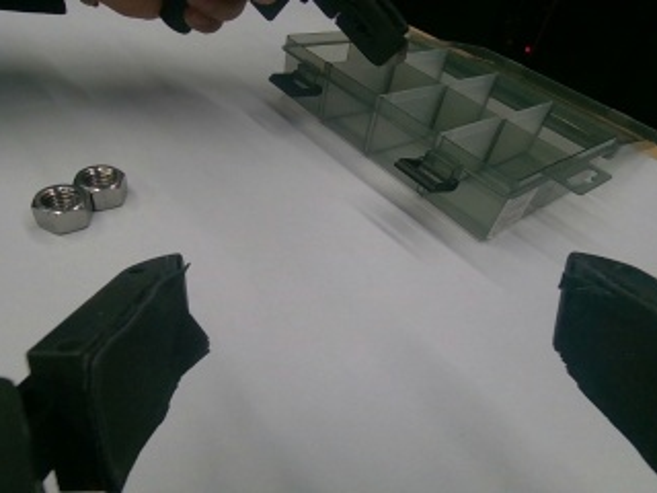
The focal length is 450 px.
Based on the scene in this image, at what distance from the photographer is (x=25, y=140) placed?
0.240 metres

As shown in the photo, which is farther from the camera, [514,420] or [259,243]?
[259,243]

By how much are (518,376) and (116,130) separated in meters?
0.251

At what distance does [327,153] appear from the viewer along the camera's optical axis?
28.7 centimetres

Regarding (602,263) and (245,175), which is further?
(245,175)

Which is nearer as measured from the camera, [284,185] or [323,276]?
[323,276]

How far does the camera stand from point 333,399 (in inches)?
6.34

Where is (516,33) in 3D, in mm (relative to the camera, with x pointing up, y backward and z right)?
(881, -1833, 778)

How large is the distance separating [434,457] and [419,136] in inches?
6.49

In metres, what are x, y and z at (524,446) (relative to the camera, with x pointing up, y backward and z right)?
(-0.073, -0.160, 0.071)

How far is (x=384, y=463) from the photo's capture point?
147 mm

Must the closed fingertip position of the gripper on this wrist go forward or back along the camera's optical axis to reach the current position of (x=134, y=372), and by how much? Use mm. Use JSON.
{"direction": "back", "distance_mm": 45}

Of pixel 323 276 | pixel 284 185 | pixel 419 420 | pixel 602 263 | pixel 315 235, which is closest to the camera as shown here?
pixel 602 263

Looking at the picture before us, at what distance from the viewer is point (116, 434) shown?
6.2cm

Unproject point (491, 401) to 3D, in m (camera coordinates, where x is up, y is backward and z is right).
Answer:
(-0.060, -0.172, 0.063)

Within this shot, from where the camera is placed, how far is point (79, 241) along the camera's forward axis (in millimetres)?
195

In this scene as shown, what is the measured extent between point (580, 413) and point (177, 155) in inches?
9.28

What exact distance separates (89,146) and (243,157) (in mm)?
84

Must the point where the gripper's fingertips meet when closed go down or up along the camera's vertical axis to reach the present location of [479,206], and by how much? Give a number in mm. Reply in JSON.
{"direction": "up", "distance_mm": 30}

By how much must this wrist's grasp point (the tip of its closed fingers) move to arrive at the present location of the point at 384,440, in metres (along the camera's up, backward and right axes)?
(-0.058, -0.040, 0.010)

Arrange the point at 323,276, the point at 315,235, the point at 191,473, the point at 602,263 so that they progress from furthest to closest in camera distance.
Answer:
1. the point at 315,235
2. the point at 323,276
3. the point at 191,473
4. the point at 602,263

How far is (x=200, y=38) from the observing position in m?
0.392

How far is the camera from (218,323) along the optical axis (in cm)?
17.6

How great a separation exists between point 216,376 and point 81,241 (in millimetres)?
91

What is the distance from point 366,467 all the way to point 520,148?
0.693 ft

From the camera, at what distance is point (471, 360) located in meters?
0.184

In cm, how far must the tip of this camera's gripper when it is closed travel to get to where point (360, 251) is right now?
11.0
